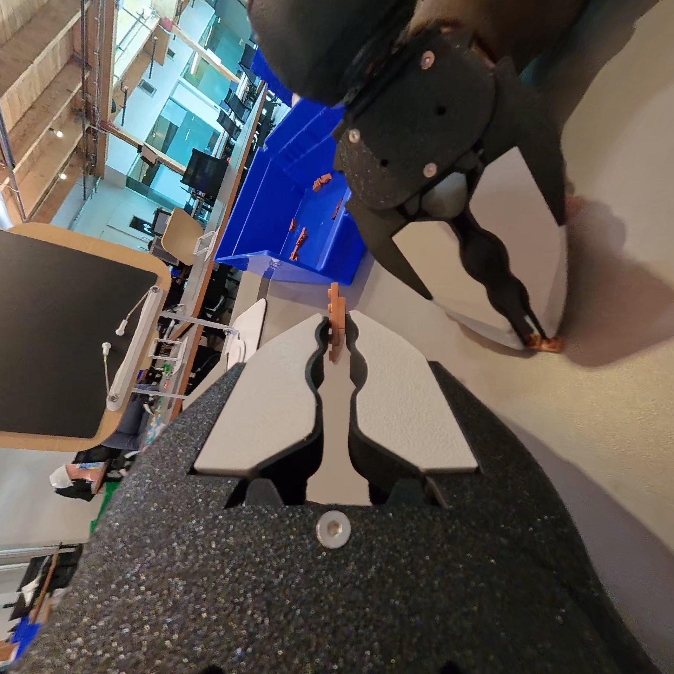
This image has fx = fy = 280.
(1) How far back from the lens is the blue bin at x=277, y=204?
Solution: Approx. 20.2 in
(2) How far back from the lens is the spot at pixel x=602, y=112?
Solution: Approx. 6.6 in
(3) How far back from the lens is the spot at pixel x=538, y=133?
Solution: Approx. 4.7 in
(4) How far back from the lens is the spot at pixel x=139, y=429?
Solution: Approx. 79.8 in
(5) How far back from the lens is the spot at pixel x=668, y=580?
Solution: Approx. 4.0 in
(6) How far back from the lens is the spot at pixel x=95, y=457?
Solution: Approx. 116.1 in
